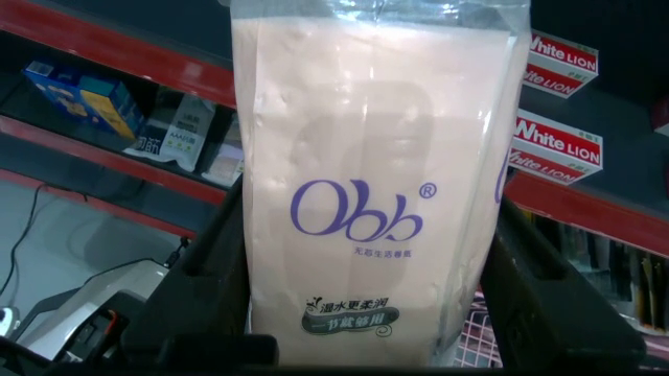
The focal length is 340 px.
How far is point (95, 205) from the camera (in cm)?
111.3
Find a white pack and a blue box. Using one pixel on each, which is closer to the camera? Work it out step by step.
White pack: pixel (377, 81), depth ≈ 6.8 cm
Blue box: pixel (91, 97), depth ≈ 63.2 cm
Depths: 6.8 < 63.2
Closer to the camera: white pack
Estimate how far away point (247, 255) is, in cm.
8.6
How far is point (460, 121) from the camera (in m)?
0.071
